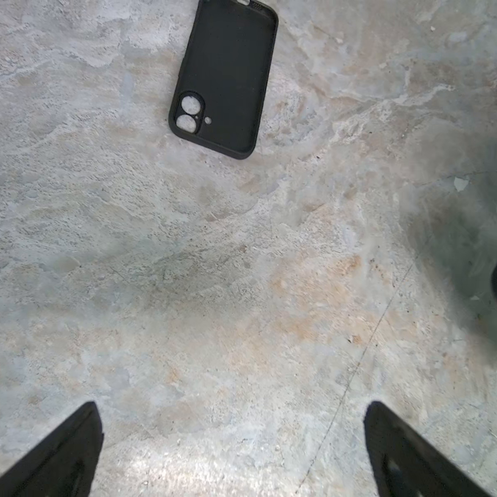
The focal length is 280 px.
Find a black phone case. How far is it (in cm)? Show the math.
Position in the image: (224, 75)
Edge pixels: (181, 65), (267, 84)
Apparent span = √((267 - 181)² + (84 - 65)²) = 88 px
Real span ≈ 7.7 cm
Depth = focal length · real span / apparent span = 280 · 7.7 / 88 = 24.5 cm
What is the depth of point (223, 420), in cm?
20.1
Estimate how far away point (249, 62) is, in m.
0.256
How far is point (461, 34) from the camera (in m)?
0.336
